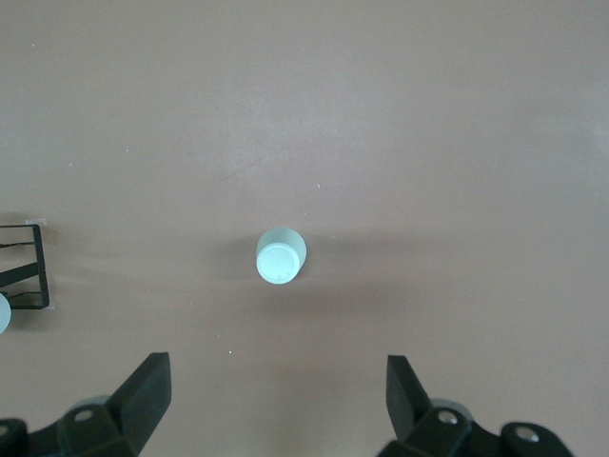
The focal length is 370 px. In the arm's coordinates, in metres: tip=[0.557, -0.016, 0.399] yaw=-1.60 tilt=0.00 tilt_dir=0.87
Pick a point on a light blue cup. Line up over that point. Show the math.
Light blue cup: at (282, 248)
Going straight down, the gripper lands at: (297, 244)
Offset right in the image ≈ -0.019 m
Offset up in the image ≈ 0.000 m
Image right, in the arm's axes = (cos(yaw), sin(yaw)) = (cos(-1.60), sin(-1.60)) = (-0.029, -1.000)
Image up, in the arm's axes = (-sin(yaw), cos(yaw)) = (1.000, -0.029)
Move = offset right * image right + offset up * image up = -0.019 * (-0.029, -1.000) + 0.000 * (1.000, -0.029) = (0.001, 0.019) m
New position = tip + move = (0.557, -0.016) + (0.001, 0.019) = (0.558, 0.003) m
Length of the move = sqrt(0.001^2 + 0.019^2) = 0.019 m
Lined up to begin with (within 0.02 m)? 0.019 < 0.02, so yes
